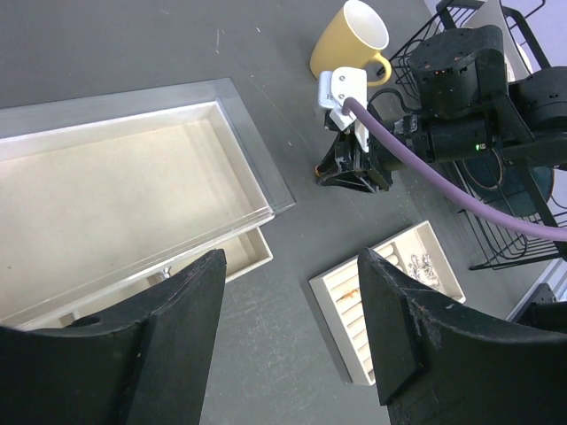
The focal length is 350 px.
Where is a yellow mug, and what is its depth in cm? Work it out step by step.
Position in the image: (355, 39)
Edge pixels: (321, 36), (386, 46)
Size in pixels = sqrt((386 - 321)^2 + (46 - 36)^2) = 66 px
Real size ≈ 9.2 cm
Distance = focal length * real size / size in pixels = 350 * 9.2 / 66 = 48.8 cm
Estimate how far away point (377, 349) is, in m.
0.116
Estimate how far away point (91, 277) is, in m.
0.266
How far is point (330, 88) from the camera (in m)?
0.317
